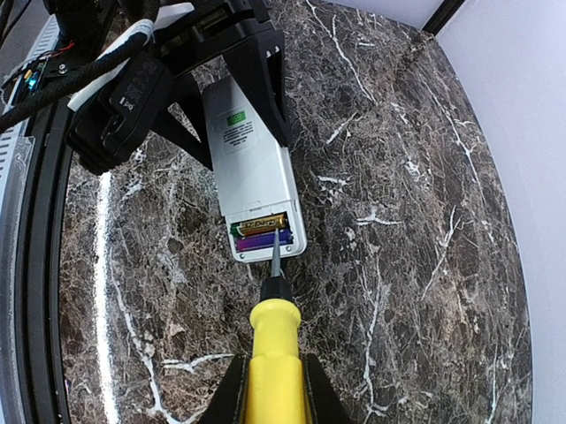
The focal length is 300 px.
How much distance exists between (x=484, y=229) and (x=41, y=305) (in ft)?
2.049

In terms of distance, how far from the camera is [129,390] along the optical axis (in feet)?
0.789

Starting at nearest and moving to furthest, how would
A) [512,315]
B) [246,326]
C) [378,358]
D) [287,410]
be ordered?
[287,410]
[246,326]
[378,358]
[512,315]

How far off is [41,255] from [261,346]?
0.297 metres

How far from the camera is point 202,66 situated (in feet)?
1.258

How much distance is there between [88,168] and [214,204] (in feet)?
0.711

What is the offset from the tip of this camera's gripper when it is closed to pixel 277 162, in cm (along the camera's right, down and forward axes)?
(0.1, -8.5, 10.1)

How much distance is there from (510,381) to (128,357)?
1.872 ft

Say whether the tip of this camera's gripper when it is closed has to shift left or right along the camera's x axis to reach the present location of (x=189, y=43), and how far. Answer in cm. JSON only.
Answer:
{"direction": "left", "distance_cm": 4.6}

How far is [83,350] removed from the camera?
0.241m

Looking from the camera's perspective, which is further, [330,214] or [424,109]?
[424,109]

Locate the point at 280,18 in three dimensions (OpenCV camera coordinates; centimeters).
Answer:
(1.1, -34.4, 46.0)

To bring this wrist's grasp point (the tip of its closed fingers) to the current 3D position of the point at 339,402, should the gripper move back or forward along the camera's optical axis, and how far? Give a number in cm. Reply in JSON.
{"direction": "back", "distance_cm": 2.9}

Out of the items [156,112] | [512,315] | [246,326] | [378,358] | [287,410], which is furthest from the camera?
[512,315]

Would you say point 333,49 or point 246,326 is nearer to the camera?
point 246,326

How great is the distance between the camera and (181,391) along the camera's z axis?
254 millimetres

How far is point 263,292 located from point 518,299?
0.541 meters

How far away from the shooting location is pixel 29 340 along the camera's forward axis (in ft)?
0.736

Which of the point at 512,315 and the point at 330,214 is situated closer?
the point at 330,214

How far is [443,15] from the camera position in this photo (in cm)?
57.0

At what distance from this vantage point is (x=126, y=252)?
28.5 centimetres

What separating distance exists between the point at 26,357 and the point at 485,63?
91.7 centimetres

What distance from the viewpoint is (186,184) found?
324 millimetres

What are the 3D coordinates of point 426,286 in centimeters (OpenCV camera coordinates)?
(20.2, 9.8, 36.0)

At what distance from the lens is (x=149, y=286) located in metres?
0.280

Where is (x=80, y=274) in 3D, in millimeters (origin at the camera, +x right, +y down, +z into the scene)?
(-200, 63, 264)

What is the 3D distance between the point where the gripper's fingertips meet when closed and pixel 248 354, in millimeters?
211
